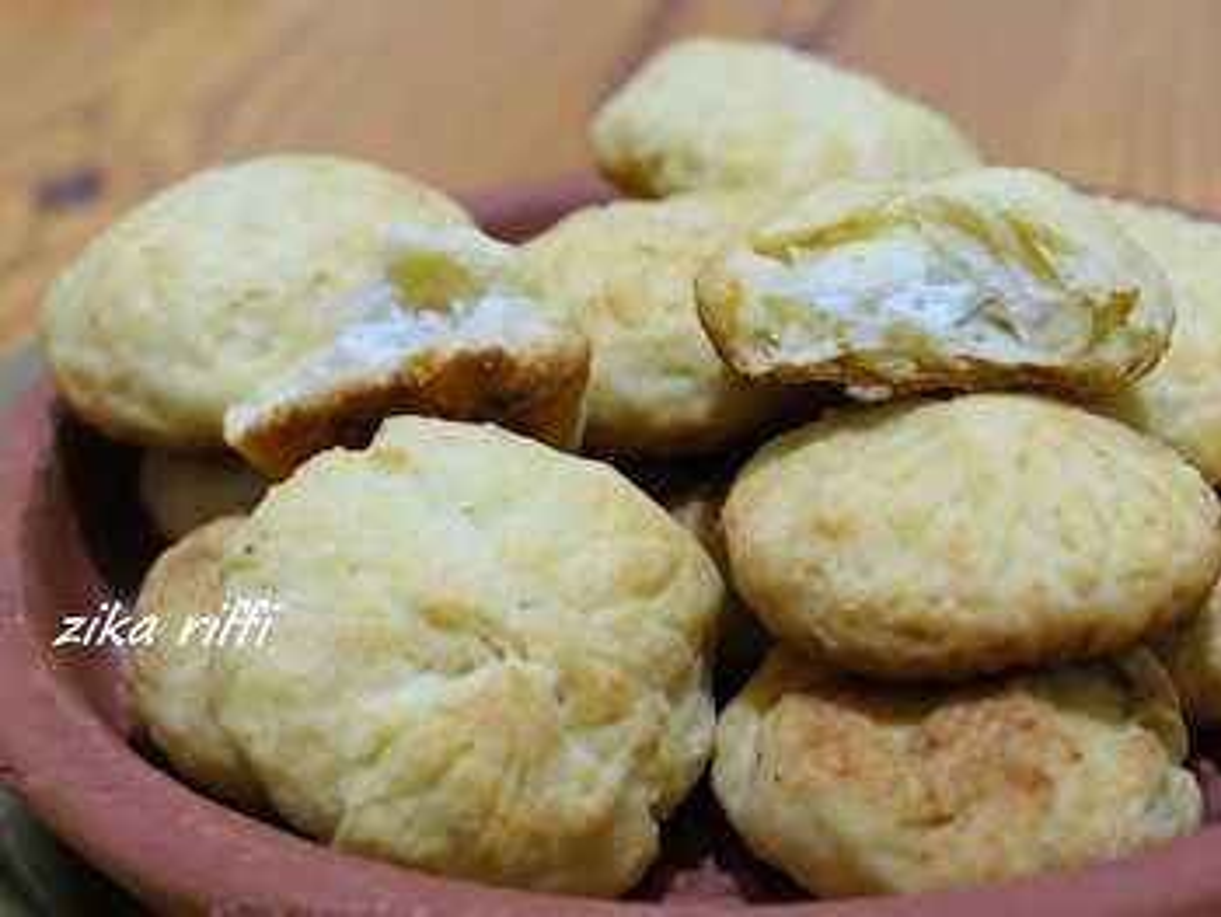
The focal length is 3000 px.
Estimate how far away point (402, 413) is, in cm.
39.9
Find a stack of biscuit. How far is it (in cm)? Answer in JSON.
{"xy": [786, 500], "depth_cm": 37.9}
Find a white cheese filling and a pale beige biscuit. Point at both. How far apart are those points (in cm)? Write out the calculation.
White cheese filling: pixel (922, 301), depth ≈ 38.8 cm
Pale beige biscuit: pixel (472, 657), depth ≈ 36.5 cm
Difference across the image ≈ 7.1 cm
Depth difference = 38.8 − 36.5 = 2.3 cm
Total distance = √(difference across the image² + depth difference²) = √(7.1² + 2.3²) = 7.5 cm
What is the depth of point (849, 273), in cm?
38.8
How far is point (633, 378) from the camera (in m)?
0.410
